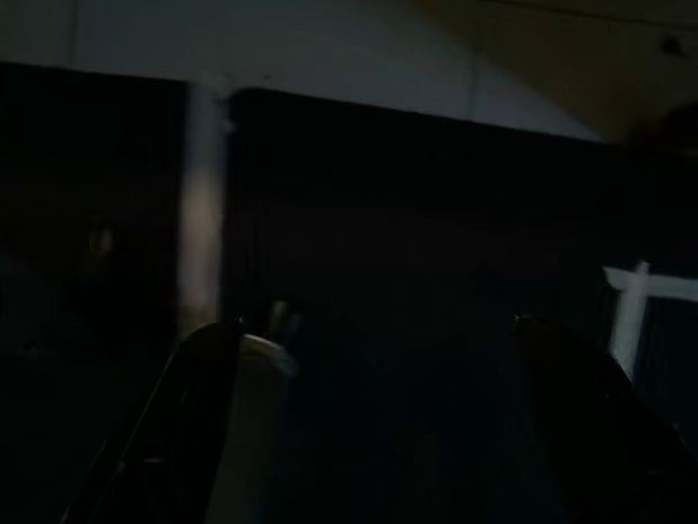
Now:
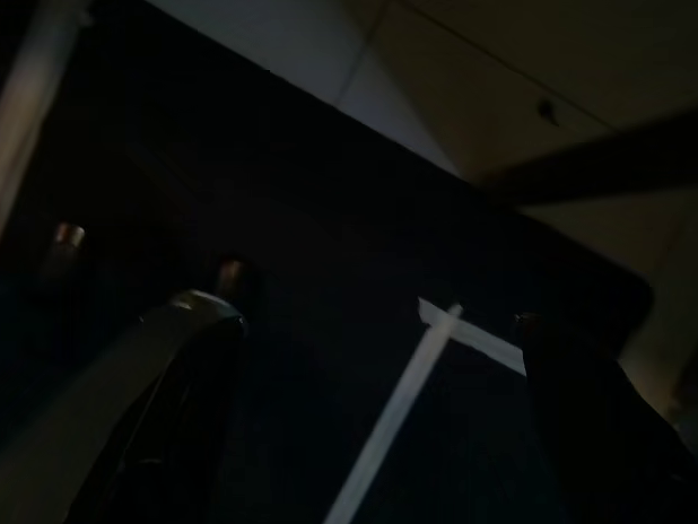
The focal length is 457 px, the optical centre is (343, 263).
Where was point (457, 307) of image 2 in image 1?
[644, 264]
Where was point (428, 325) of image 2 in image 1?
[621, 290]
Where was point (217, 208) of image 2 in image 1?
[394, 251]
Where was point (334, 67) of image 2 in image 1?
[455, 84]
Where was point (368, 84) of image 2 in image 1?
[491, 88]
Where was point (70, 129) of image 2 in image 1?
[246, 227]
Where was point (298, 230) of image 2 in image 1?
[473, 245]
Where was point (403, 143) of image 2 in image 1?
[542, 130]
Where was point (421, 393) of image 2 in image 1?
[638, 358]
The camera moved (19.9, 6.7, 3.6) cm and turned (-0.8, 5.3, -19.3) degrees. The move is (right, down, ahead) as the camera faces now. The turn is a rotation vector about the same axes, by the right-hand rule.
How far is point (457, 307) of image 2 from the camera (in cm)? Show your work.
Same point in image 1: (644, 264)
Lens distortion: small
Without the rotation = (644, 264) rotated by (0.8, -5.3, 19.3) degrees = (572, 345)
Disparity in x = 572 - 457 = 115 px
Pixels from centre = 572 - 343 = 229 px
Depth = (focal length * move right - pixels from centre * move ahead) / disparity = (457 * 19.9 - 229 * 3.6) / 115 = (9094.3 - 824.4) / 115 = 8269.9 / 115 = 71.9 cm
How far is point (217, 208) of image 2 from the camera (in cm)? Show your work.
Same point in image 1: (394, 251)
Lens distortion: small
Without the rotation = (394, 251) rotated by (0.8, -5.3, 19.3) degrees = (354, 255)
Disparity in x = 354 - 217 = 137 px
Pixels from centre = 354 - 343 = 11 px
Depth = (focal length * move right - pixels from centre * move ahead) / disparity = (457 * 19.9 - 11 * 3.6) / 137 = (9094.3 - 39.6) / 137 = 9054.7 / 137 = 66.1 cm
